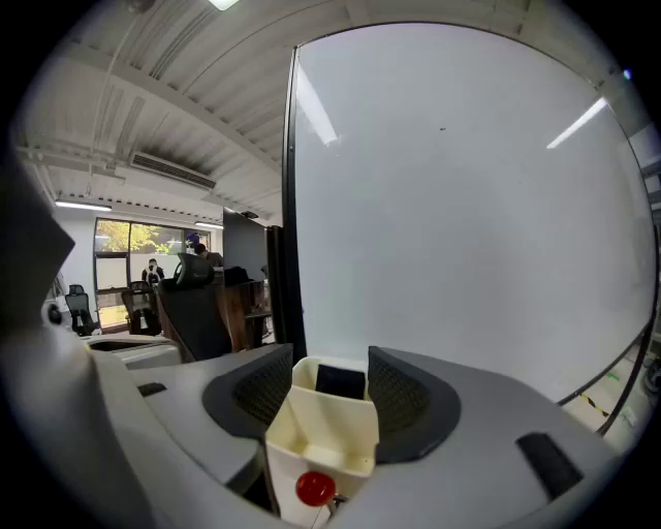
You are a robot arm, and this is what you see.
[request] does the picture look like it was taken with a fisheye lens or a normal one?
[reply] a fisheye lens
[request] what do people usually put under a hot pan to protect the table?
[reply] a trivet or heatproof mat
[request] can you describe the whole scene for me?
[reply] it's a wide, curved view of an office-like room with a large white board filling much of the right side. black office chairs, a wooden desk and a couple of people are on the left near a window, under a white ribbed ceiling. in the foreground there are grey and cream gripper parts with a red ball-shaped piece near the bottom.
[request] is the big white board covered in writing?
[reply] no, it's practically blank apart from a tiny dark speck and some light reflections.
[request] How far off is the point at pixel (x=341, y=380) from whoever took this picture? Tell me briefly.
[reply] Looks like 140 mm.
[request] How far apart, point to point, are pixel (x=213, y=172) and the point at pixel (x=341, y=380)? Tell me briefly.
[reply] My estimate is 5048 mm.
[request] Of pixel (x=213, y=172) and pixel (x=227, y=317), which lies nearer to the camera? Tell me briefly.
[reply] Pixel (x=227, y=317), it seems.
